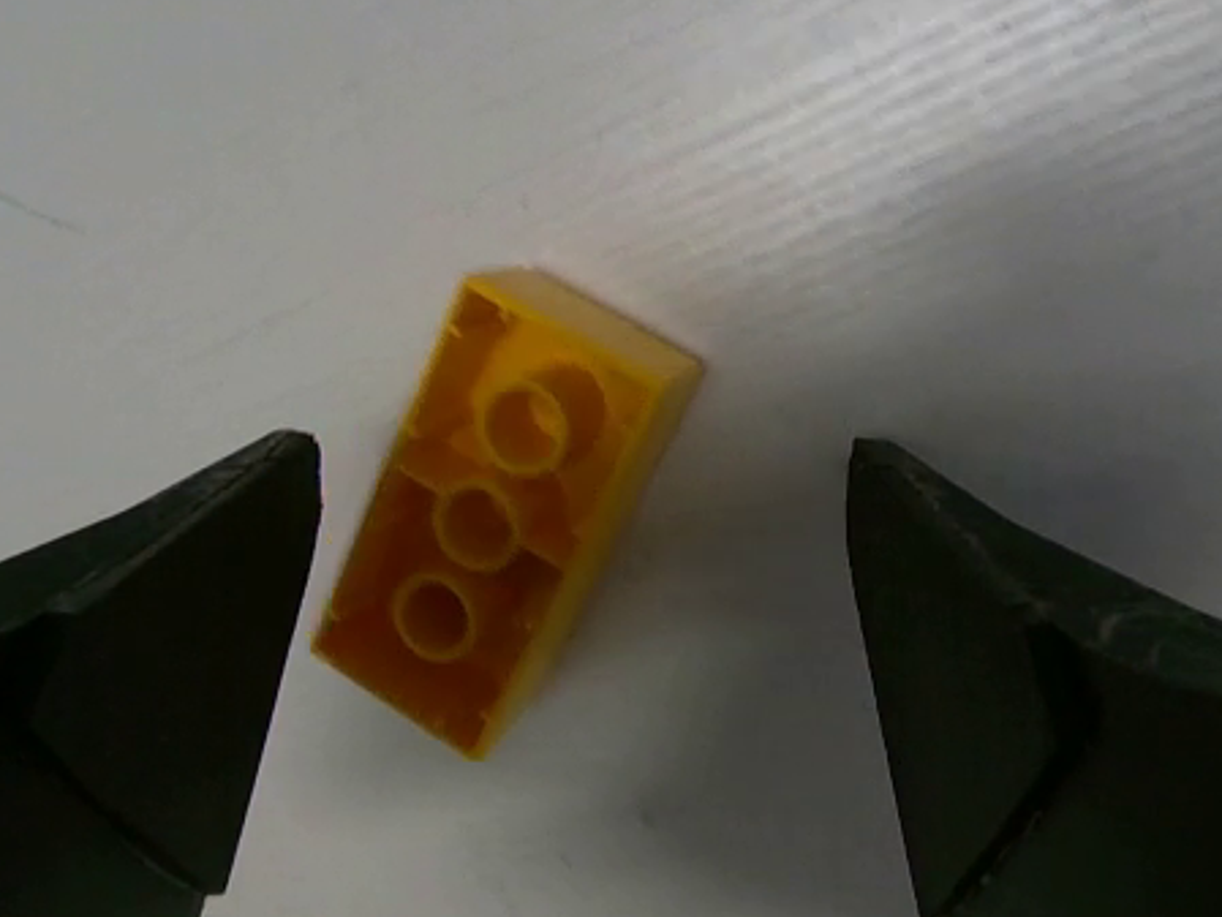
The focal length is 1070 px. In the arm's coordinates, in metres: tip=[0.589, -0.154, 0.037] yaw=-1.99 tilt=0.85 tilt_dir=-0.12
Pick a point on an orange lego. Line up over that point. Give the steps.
Orange lego: pixel (548, 406)
Where the gripper would land: (578, 457)
Offset right in the image ≈ -0.003 m
Offset up in the image ≈ 0.007 m
Image right, in the arm's axes = (cos(yaw), sin(yaw)) = (cos(-1.99), sin(-1.99)) = (-0.407, -0.913)
Image up, in the arm's axes = (-sin(yaw), cos(yaw)) = (0.913, -0.407)
Move = offset right × image right + offset up × image up = -0.003 × (-0.407, -0.913) + 0.007 × (0.913, -0.407) = (0.008, 0.000) m
New position = tip + move = (0.589, -0.154) + (0.008, 0.000) = (0.597, -0.154) m
Length of the move = √(0.008² + 0.000²) = 0.008 m
Lined up before moving (within 0.02 m)? 0.008 < 0.02, so yes
